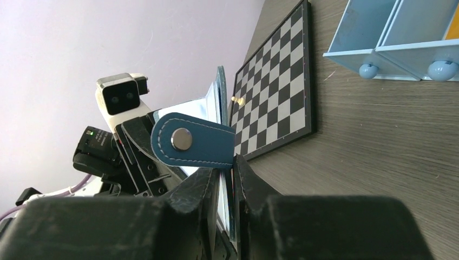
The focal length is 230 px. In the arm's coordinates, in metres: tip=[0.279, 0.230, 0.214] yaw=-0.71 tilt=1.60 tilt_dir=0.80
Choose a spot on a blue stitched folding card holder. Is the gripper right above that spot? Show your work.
Blue stitched folding card holder: at (191, 141)
Spot straight below the gripper: (414, 218)
Offset right in the image ≈ 0.031 m (measured parallel to the ground, though from here the point appears left of the landing spot)
Offset up in the image ≈ -0.024 m (measured parallel to the ground, though from here the point appears above the landing spot)
Image right, in the arm's axes = (cos(yaw), sin(yaw)) = (cos(-0.71), sin(-0.71)) = (0.758, -0.652)
Image up, in the arm's axes = (-sin(yaw), cos(yaw)) = (0.652, 0.758)
Move = offset right × image right + offset up × image up = 0.031 × (0.758, -0.652) + (-0.024) × (0.652, 0.758) = (0.008, -0.038) m
Goal = tip + move = (0.279, 0.230) + (0.008, -0.038) = (0.287, 0.192) m
Length of the move = √(0.008² + (-0.038)²) = 0.039 m
Lined up (within 0.02 m)? 0.039 ≥ 0.02, so no
